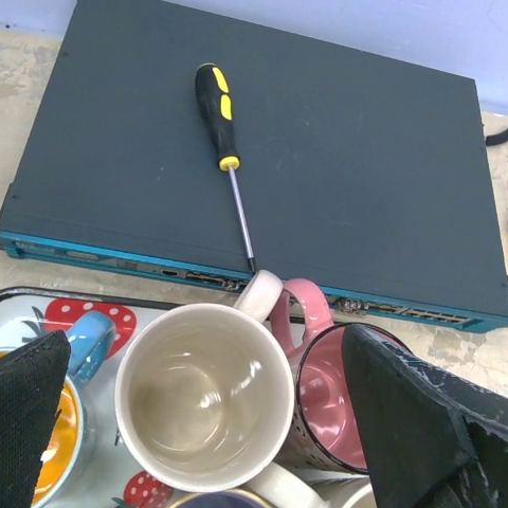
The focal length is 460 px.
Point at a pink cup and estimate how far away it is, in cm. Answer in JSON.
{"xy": [326, 413], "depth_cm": 37.1}
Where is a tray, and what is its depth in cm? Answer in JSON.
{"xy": [18, 312], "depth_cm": 35.3}
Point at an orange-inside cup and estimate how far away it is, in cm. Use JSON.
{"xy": [58, 457], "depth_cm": 23.0}
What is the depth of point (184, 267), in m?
0.361
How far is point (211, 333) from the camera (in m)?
0.272
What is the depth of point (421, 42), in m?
0.516
